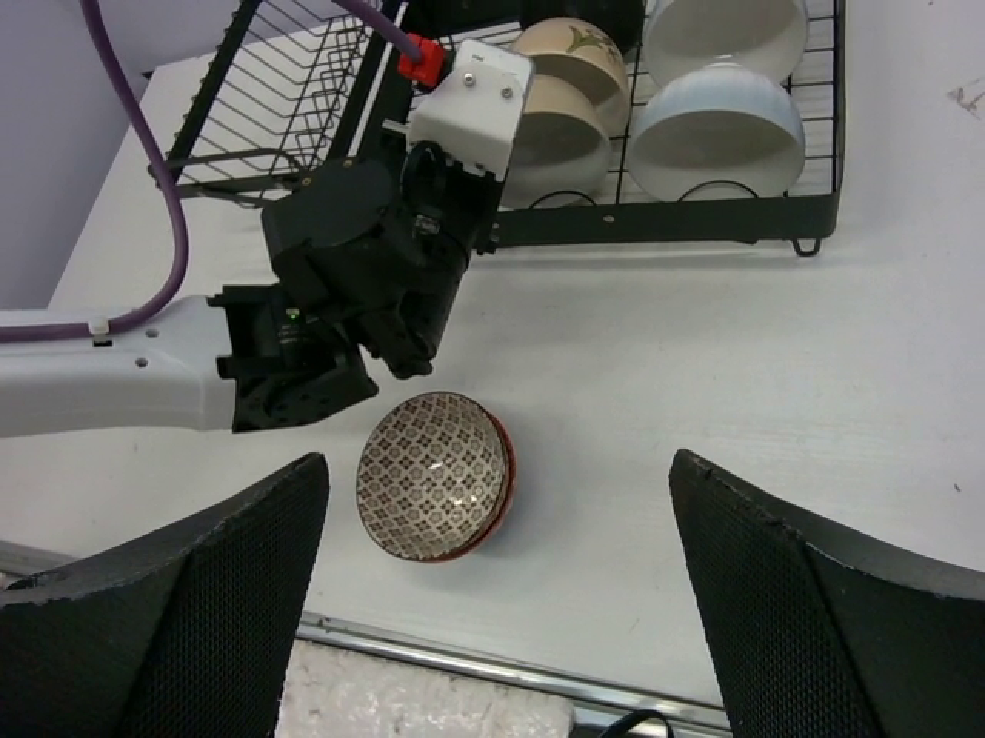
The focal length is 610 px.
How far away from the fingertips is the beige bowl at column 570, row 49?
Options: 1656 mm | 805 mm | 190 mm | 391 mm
391 mm

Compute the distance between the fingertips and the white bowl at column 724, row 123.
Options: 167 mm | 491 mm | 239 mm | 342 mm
342 mm

